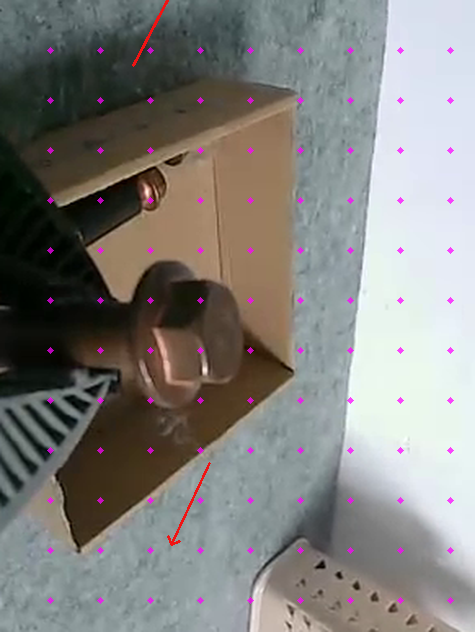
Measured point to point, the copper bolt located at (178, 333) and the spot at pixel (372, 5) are 384 mm apart.
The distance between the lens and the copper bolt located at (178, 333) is 106 mm.
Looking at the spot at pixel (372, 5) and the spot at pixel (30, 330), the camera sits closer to the spot at pixel (30, 330).
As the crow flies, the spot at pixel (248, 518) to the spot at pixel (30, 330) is 444 mm.
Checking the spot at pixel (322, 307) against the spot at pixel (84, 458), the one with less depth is the spot at pixel (84, 458).
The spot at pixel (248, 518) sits 536 mm from the camera.
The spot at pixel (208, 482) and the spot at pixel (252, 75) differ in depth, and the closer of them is the spot at pixel (252, 75).
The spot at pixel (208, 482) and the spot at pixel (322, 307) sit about 143 mm from each other.
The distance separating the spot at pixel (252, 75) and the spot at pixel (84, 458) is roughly 203 mm.
